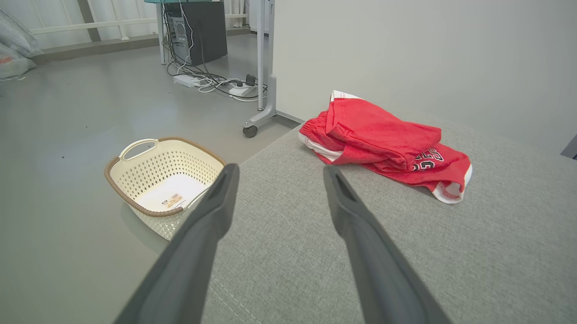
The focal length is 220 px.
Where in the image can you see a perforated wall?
(180,164)

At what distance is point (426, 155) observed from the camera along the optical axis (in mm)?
277

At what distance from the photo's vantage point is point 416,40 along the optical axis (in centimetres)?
63.6

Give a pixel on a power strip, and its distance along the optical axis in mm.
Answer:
(240, 91), 1470 mm

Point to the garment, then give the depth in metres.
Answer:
(383, 144), 0.257 metres

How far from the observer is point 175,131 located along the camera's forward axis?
1142 mm

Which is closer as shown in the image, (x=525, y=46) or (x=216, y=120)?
(x=525, y=46)

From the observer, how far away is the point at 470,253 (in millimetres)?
187

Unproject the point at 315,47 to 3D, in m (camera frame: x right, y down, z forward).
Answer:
(0.108, -0.418, 0.846)

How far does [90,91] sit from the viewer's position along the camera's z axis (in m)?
1.57

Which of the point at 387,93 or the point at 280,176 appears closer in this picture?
the point at 280,176

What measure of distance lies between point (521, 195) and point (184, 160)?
0.81 metres

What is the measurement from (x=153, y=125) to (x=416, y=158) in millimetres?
1290

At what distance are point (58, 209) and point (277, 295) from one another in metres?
1.02

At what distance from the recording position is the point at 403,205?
0.23 m

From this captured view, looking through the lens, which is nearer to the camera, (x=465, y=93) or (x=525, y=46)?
(x=525, y=46)

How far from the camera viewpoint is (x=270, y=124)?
1.18m

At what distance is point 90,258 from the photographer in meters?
0.62

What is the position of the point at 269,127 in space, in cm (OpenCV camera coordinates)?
(-9.3, -15.0, 116.6)

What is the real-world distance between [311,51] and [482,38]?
0.53 meters
